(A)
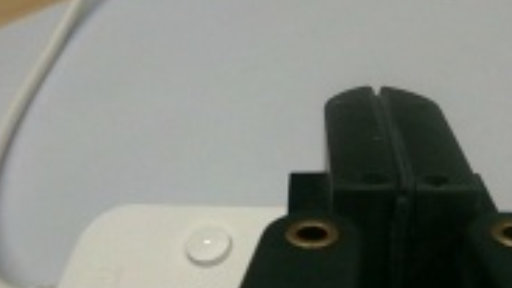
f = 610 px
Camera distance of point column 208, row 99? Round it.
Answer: around 30 centimetres
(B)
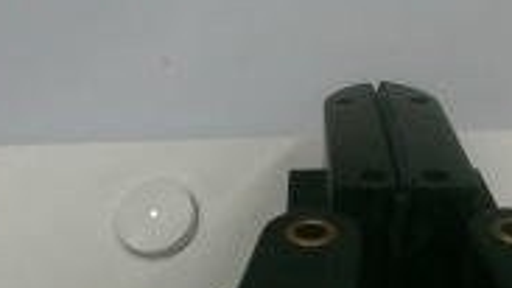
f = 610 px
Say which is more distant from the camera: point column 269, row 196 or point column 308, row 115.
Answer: point column 308, row 115
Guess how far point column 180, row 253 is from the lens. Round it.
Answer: around 11 centimetres
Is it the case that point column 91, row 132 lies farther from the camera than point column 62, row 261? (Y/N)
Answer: Y
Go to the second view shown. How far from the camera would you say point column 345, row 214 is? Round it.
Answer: around 8 centimetres
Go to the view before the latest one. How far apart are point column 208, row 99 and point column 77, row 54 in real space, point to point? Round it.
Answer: around 9 centimetres
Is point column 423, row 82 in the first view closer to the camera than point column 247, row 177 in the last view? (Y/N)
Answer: N
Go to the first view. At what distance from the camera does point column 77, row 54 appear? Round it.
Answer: around 35 centimetres
